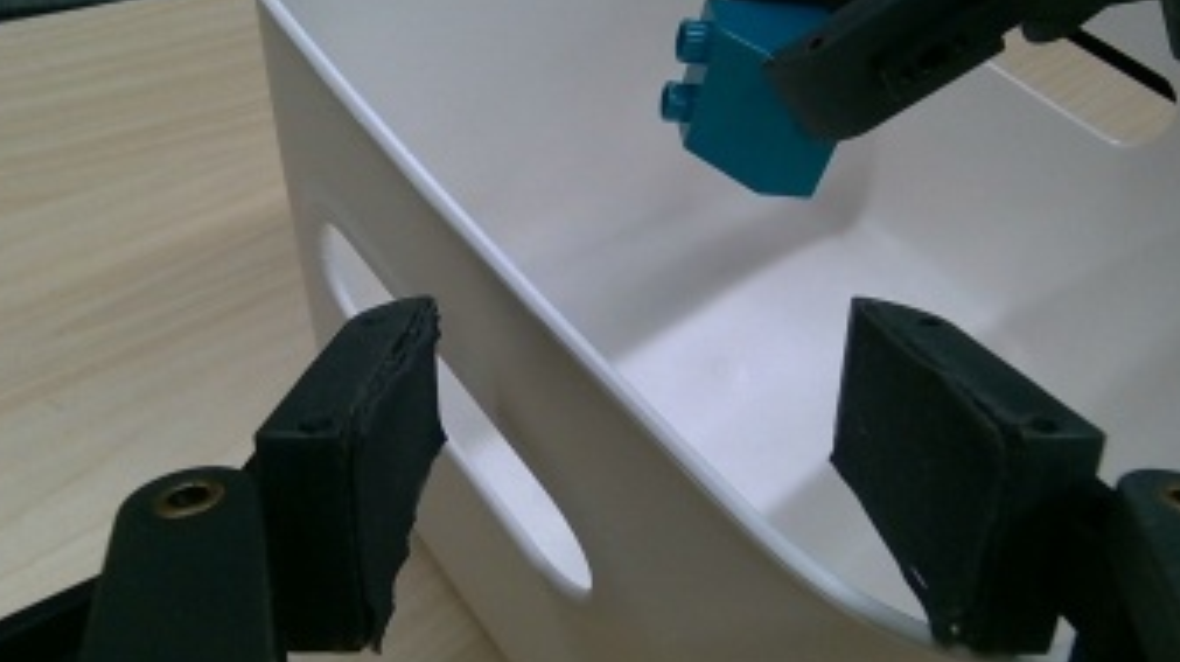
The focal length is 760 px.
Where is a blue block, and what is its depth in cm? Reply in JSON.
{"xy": [744, 134], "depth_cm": 17.0}
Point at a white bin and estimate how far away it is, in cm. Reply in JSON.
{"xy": [688, 597], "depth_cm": 9.8}
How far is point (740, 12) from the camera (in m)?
0.168
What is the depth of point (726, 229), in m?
0.319
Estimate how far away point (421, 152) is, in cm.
21.4
